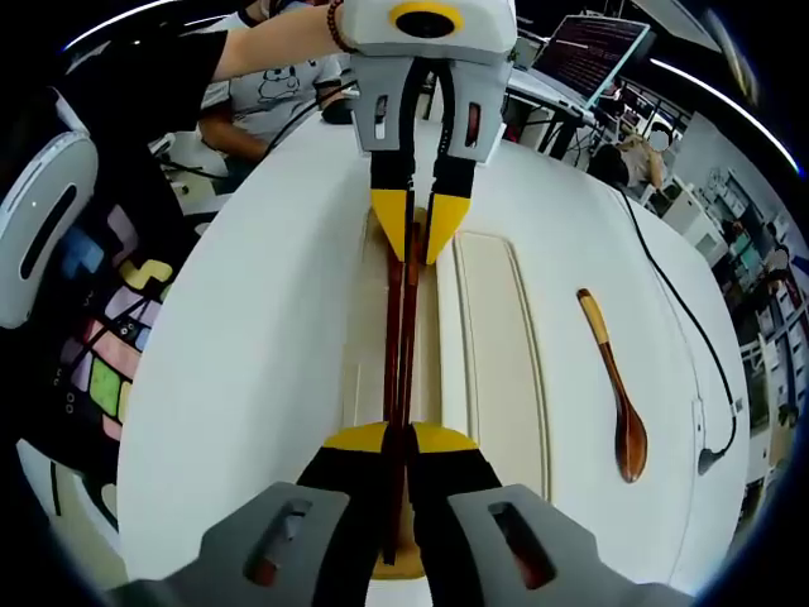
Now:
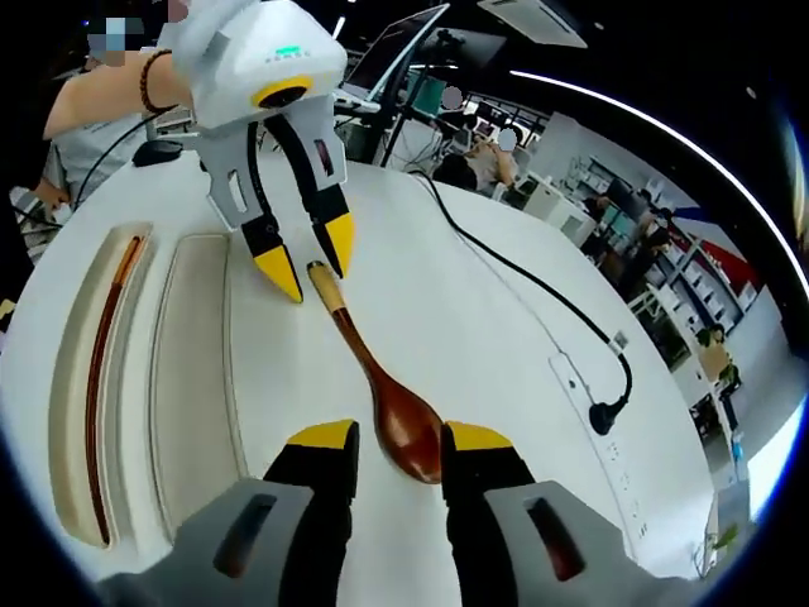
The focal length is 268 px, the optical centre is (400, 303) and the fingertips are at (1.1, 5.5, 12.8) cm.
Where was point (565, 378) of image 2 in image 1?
[696, 421]
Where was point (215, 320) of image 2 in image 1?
[519, 322]
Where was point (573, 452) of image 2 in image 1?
[678, 482]
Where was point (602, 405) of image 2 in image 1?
[709, 451]
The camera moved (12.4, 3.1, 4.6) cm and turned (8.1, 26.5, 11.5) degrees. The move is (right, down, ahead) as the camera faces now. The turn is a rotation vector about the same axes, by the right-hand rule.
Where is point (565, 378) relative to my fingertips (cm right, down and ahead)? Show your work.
In image 1: (696, 421)
Lens distortion: too large to triangulate
Depth ≈ 23.1 cm
Right of the camera ≈ 17.1 cm
Down from the camera ≈ 7.8 cm
From the fingertips = (right, down, depth) − fingertips = (17.1, 7.8, 23.1) − (1.1, 5.5, 12.8) = (16.0, 2.3, 10.3) cm
Between the fingers? no
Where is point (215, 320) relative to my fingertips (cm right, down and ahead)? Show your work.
In image 1: (519, 322)
Lens distortion: too large to triangulate
Depth ≈ 14.3 cm
Right of the camera ≈ -12.0 cm
Down from the camera ≈ 1.1 cm
From the fingertips = (right, down, depth) − fingertips = (-12.0, 1.1, 14.3) − (1.1, 5.5, 12.8) = (-13.1, -4.4, 1.5) cm
Between the fingers? no
